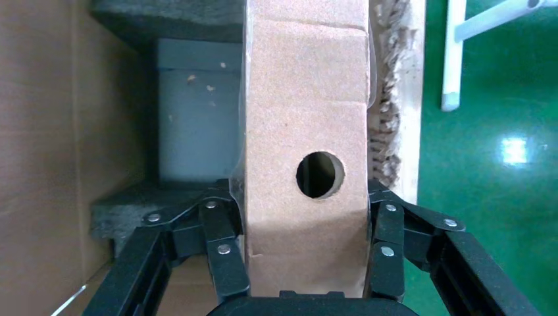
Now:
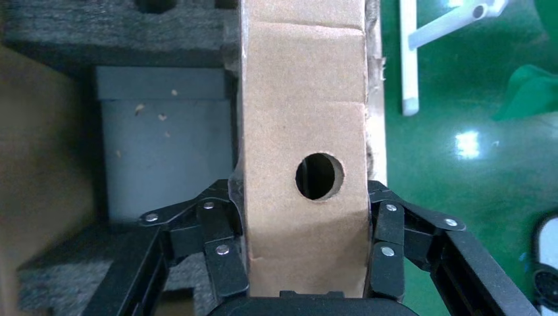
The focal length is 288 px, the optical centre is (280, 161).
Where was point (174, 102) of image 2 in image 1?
[222, 74]
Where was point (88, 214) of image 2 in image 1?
[142, 169]
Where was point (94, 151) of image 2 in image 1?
[150, 114]
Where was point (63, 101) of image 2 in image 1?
[129, 68]
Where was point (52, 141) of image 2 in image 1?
[119, 101]
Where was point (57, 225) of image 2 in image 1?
[118, 174]
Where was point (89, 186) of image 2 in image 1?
[144, 145]
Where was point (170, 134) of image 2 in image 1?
[216, 104]
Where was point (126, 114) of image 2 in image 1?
[179, 83]
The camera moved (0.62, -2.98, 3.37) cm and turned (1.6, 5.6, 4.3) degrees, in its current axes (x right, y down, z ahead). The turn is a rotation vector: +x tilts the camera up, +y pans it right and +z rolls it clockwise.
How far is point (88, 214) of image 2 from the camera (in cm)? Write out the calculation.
Same point in image 1: (142, 169)
Lens distortion: small
Corrected for the turn = (142, 169) rotated by (-1.6, -5.6, -4.3) degrees = (107, 190)
Parallax in y = 190 - 214 = -24 px
Pixels from centre = 190 - 161 = 29 px
Depth = (focal length * move down - pixels from centre * move ahead) / parallax = (288 * (-2.98) - 29 * 3.37) / (-24) = (-858.24 - 97.73) / (-24) = -955.97 / (-24) = 39.8 cm
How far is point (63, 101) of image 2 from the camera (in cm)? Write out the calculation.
Same point in image 1: (129, 68)
Lens distortion: small
Corrected for the turn = (129, 68) rotated by (-1.6, -5.6, -4.3) degrees = (86, 85)
Parallax in x = 86 - 63 = 23 px
Pixels from centre = 86 - 280 = -194 px
Depth = (focal length * move right - pixels from centre * move ahead) / parallax = (288 * 0.62 - (-194) * 3.37) / 23 = (178.56 - (-653.78)) / 23 = 832.34 / 23 = 36.2 cm
